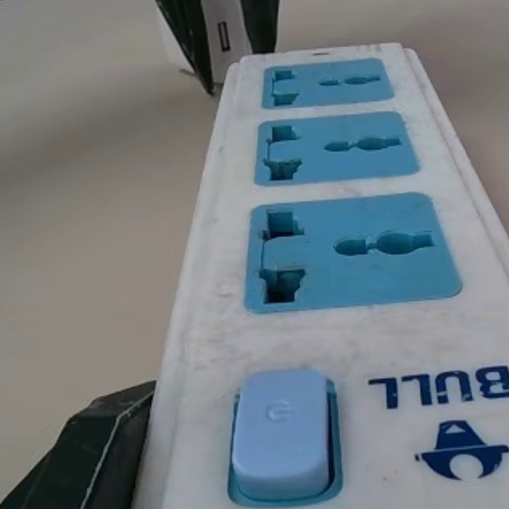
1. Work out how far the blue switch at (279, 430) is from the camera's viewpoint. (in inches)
Around 2.7 in
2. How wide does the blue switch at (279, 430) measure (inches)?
Around 0.4 in
